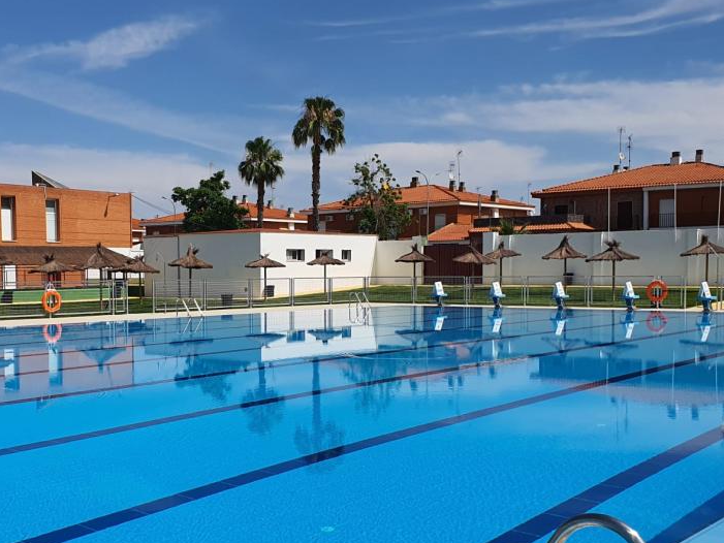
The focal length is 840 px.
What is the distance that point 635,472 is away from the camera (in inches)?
336

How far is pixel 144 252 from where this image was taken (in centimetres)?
4133

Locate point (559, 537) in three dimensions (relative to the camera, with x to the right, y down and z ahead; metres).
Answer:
(0.75, 1.02, 3.26)

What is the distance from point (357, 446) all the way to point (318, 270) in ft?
105

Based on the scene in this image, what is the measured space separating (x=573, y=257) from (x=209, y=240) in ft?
54.2

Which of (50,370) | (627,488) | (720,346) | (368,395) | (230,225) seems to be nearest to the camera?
(627,488)

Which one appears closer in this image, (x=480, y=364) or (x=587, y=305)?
(x=480, y=364)

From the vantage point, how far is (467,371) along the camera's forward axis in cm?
1613

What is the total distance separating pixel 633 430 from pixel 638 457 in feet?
4.86

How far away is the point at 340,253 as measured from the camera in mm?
42756

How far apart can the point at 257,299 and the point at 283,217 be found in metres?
43.0

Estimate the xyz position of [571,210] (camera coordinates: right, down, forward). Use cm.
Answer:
(1249, -361, 5245)

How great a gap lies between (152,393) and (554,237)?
31.5 m

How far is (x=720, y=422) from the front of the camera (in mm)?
11105

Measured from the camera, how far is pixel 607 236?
4061cm

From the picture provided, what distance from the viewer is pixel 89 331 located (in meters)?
24.5

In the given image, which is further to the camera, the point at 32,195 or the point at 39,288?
the point at 32,195

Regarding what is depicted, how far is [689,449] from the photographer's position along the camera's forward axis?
31.3ft

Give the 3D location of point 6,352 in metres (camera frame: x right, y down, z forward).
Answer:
(-8.47, 1.92, 19.15)

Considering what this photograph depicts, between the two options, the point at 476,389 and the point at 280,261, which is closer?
the point at 476,389

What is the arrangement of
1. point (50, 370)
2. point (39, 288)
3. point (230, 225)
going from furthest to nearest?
point (230, 225), point (39, 288), point (50, 370)

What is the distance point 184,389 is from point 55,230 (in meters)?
34.2

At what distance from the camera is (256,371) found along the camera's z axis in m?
16.3
